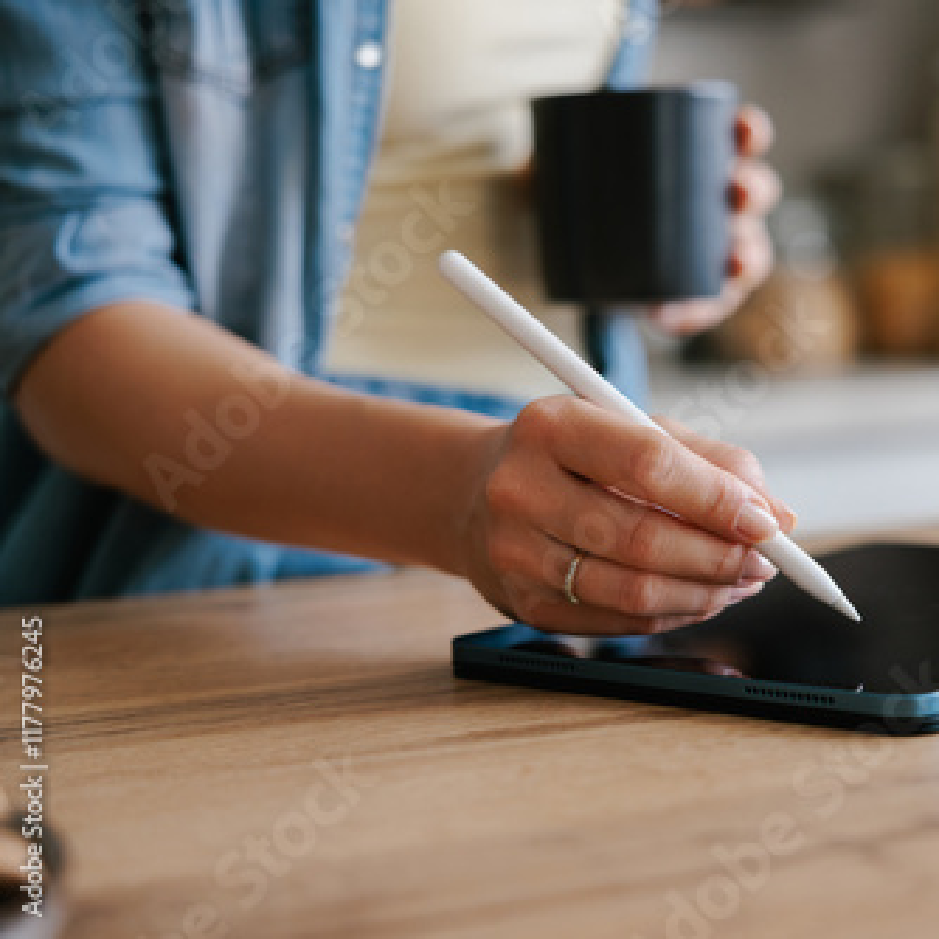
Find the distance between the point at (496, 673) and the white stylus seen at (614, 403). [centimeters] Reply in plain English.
Close to 9.1 centimeters.
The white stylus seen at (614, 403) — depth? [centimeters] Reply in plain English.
Maybe 71.0 centimeters.
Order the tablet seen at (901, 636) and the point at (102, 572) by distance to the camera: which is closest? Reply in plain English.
That's the tablet seen at (901, 636).
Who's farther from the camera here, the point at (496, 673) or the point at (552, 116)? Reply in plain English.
The point at (552, 116) is further.
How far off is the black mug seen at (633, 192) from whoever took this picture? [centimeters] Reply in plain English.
Looks like 95.2 centimeters.
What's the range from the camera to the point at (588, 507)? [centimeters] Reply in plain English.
Roughly 70.1 centimeters from the viewpoint.
